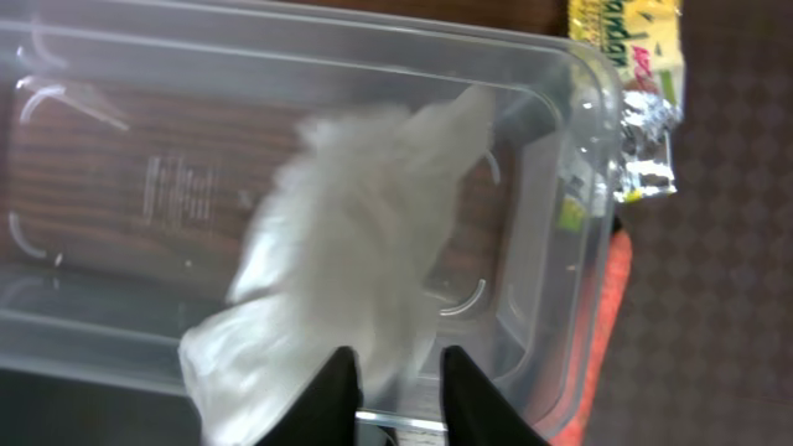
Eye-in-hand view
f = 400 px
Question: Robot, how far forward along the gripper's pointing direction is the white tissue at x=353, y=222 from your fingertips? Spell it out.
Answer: Twelve centimetres.

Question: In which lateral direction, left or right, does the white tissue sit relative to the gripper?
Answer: Left.

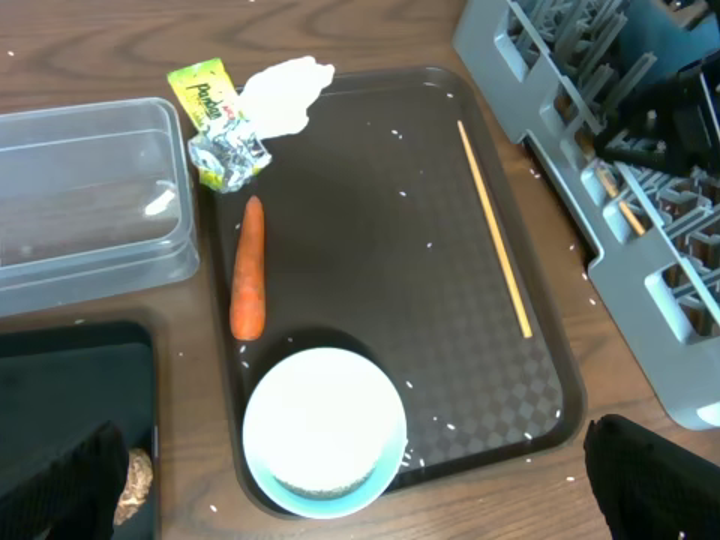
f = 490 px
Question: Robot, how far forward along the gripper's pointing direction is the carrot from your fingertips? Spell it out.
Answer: Twenty-eight centimetres.

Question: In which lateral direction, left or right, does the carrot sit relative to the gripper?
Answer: Left.

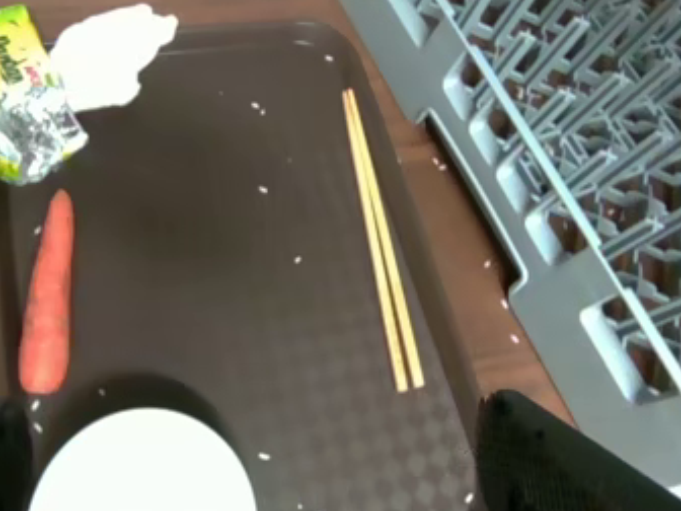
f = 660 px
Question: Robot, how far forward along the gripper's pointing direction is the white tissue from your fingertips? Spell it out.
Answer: Forty-three centimetres.

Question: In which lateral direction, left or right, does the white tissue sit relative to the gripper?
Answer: Left.

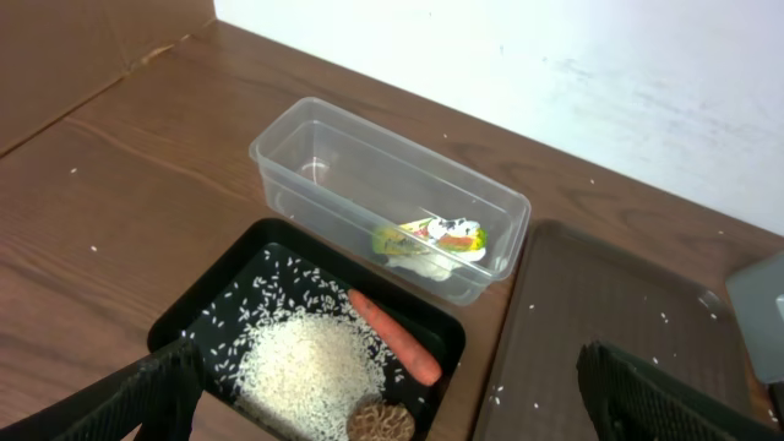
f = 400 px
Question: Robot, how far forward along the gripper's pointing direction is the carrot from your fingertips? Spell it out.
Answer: Twenty-four centimetres.

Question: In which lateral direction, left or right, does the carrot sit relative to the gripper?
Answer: Right.

